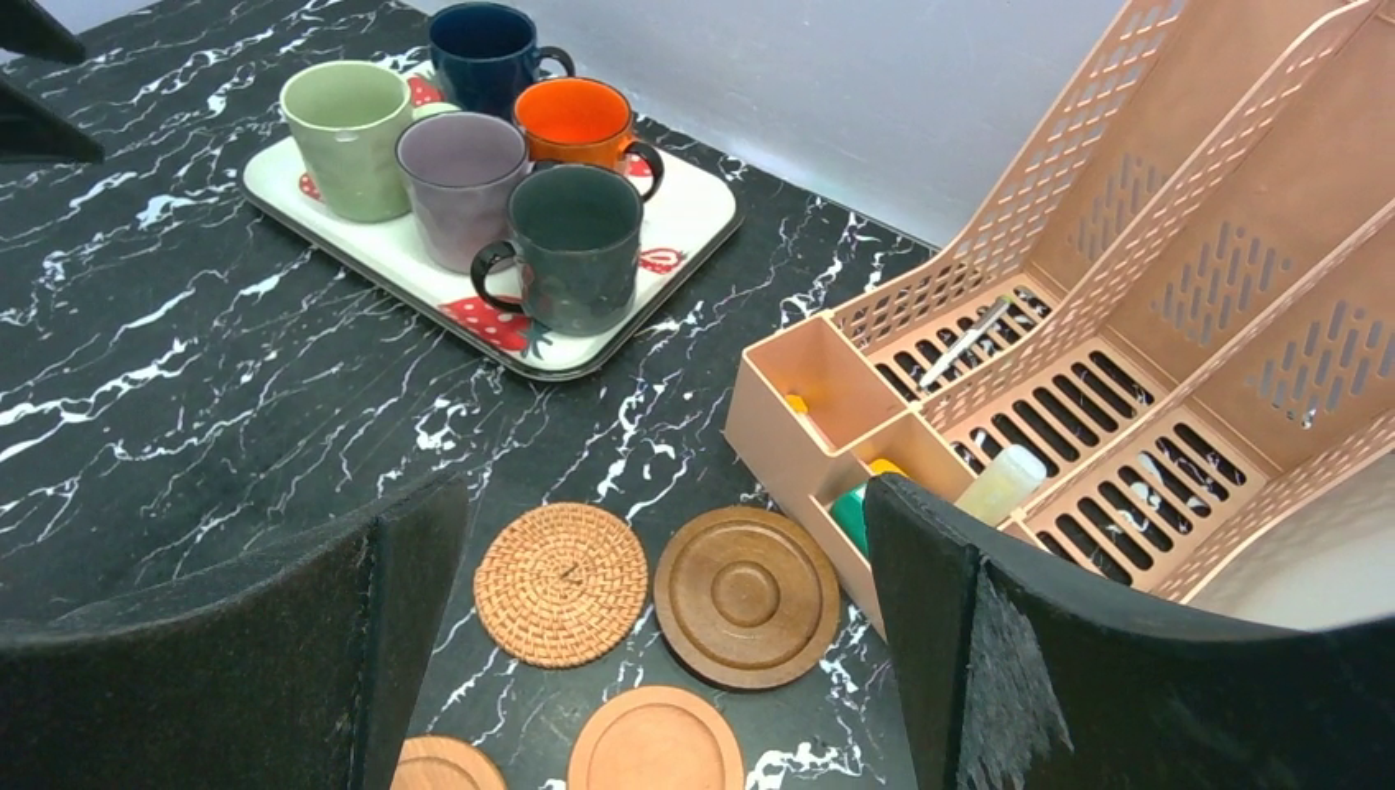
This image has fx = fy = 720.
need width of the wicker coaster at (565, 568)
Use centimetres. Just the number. 9.8
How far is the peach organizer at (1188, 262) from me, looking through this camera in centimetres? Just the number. 49.0
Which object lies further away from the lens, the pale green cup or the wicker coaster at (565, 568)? pale green cup
